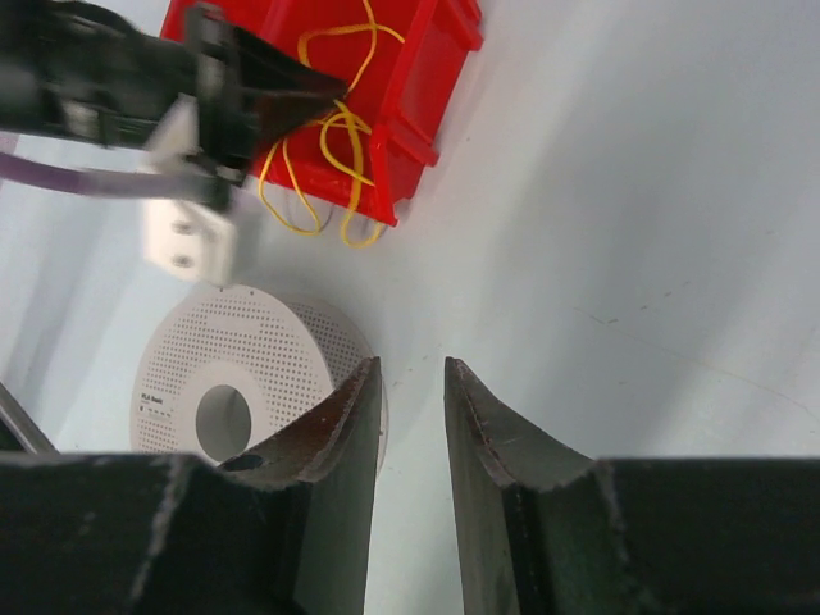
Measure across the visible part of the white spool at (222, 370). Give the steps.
Physical size ≈ 18.6 cm
Opposite edges: (131, 433), (322, 303)
Size in the image = √((322 − 131)² + (433 − 303)²) = 231 px
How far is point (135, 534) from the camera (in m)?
0.031
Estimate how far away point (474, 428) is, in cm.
9.1
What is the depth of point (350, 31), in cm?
39.0
